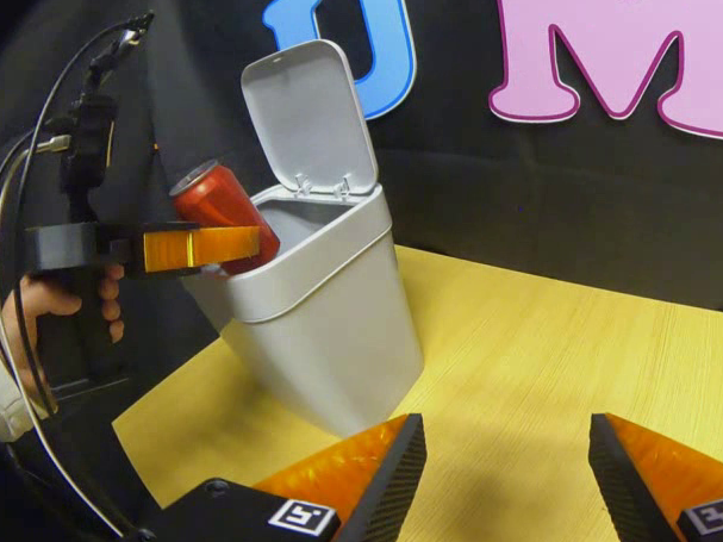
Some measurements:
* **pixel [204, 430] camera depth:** 552 mm
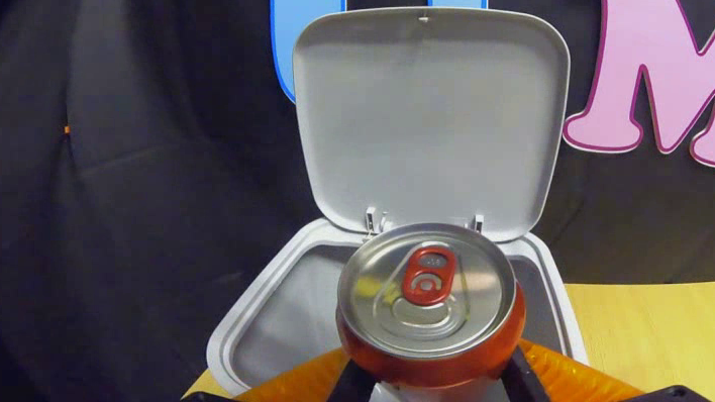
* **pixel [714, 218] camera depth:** 299 mm
